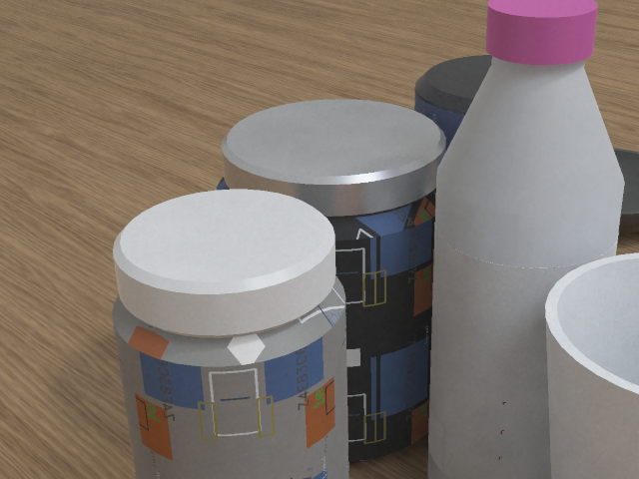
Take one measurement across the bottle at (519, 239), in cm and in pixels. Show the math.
Actual size ≈ 5.4 cm
Endpoints: (434, 237), (616, 242)
Size in the image = sqrt((616 - 434)^2 + (242 - 237)^2) = 182 px
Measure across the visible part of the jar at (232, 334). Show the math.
Actual size ≈ 5.7 cm
Endpoints: (116, 337), (346, 333)
Size in the image = sqrt((346 - 116)^2 + (337 - 333)^2) = 230 px
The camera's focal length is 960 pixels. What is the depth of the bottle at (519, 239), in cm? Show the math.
Depth = focal length * actual size / size in the image = 960 * 5.4 / 182 = 28.5 cm
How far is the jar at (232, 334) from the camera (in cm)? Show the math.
Depth = focal length * actual size / size in the image = 960 * 5.7 / 230 = 23.8 cm
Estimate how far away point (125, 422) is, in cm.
38.2
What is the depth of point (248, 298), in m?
0.22
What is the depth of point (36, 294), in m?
0.47
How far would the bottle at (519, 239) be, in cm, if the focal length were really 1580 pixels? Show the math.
Depth = focal length * actual size / size in the image = 1580 * 5.4 / 182 = 46.9 cm
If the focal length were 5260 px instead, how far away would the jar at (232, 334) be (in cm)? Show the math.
Depth = focal length * actual size / size in the image = 5260 * 5.7 / 230 = 130.4 cm
